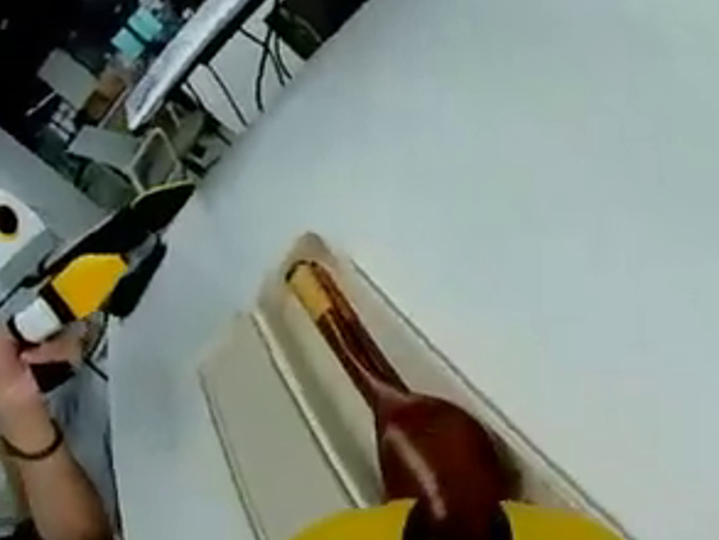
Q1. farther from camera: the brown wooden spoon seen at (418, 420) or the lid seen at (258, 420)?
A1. The lid.

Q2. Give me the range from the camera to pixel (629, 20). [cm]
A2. That's 23.2 cm.

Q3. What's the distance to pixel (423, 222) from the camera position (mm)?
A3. It's about 255 mm away.

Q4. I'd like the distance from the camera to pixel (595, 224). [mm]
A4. I'd say 183 mm.

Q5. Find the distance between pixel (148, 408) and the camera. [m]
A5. Approximately 0.369 m.

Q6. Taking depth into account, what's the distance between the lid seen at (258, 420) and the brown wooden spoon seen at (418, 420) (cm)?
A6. Around 13.0 cm, point to point.

